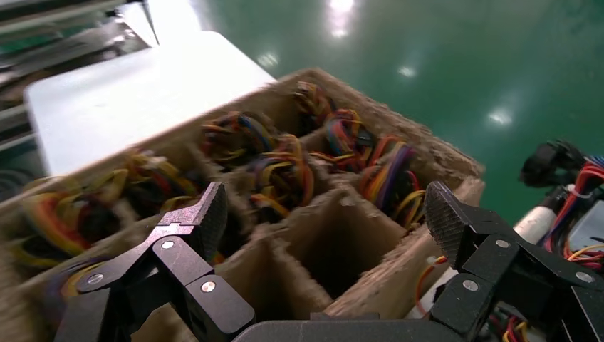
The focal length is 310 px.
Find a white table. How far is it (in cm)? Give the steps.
Position in the image: (136, 92)
Opposite edges: (35, 133), (256, 64)
Apparent size = √((256 − 35)² + (133 − 64)²) = 232 px
Physical size ≈ 58.0 cm
Depth = focal length × physical size ÷ apparent size = 310 × 58.0 ÷ 232 = 77.5 cm
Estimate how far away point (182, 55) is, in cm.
95.5
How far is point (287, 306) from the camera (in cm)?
31.1
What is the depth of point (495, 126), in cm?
168.1
